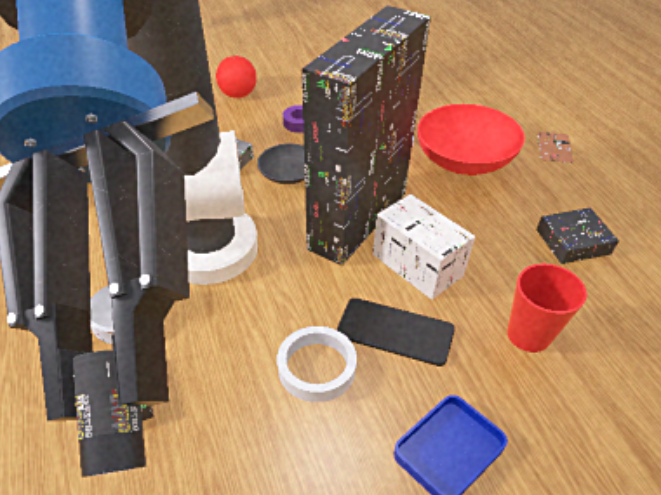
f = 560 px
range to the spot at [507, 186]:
94.4 cm
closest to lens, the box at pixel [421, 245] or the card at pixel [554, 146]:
the box
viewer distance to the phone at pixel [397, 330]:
71.5 cm
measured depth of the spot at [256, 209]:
89.9 cm
